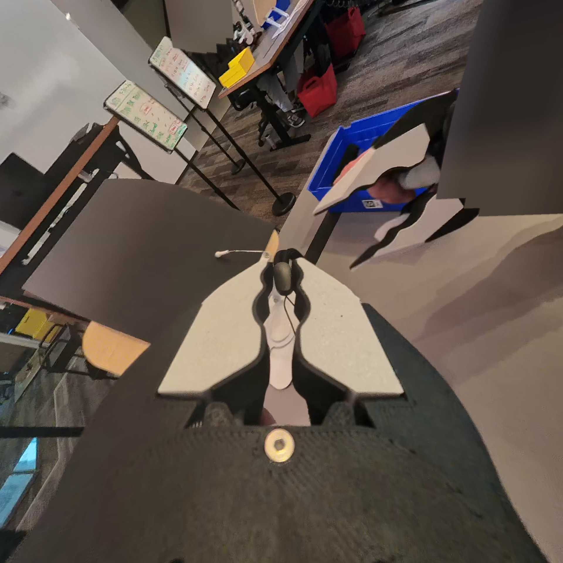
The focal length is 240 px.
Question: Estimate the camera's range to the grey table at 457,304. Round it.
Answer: 0.38 metres

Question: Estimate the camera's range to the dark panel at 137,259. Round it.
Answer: 0.43 metres

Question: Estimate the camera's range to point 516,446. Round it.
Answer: 0.28 metres

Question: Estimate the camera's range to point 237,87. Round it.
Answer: 2.09 metres

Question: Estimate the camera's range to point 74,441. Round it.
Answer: 2.34 metres

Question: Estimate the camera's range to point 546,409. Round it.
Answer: 0.28 metres

